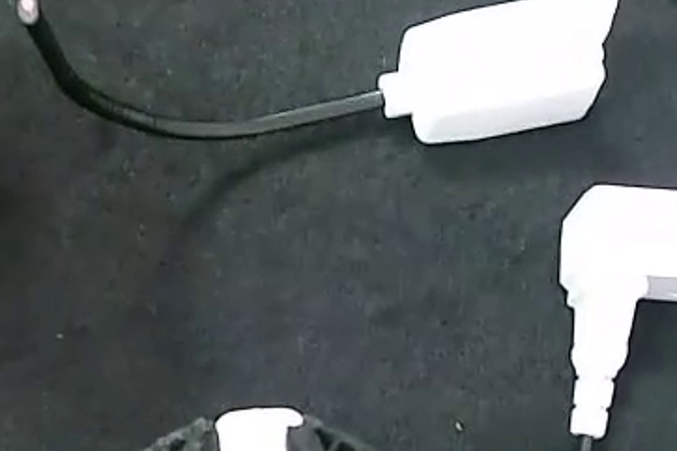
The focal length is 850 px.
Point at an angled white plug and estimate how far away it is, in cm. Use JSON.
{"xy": [517, 66], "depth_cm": 21.6}
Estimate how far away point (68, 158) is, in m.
0.235
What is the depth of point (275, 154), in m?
0.234
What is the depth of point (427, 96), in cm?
22.2
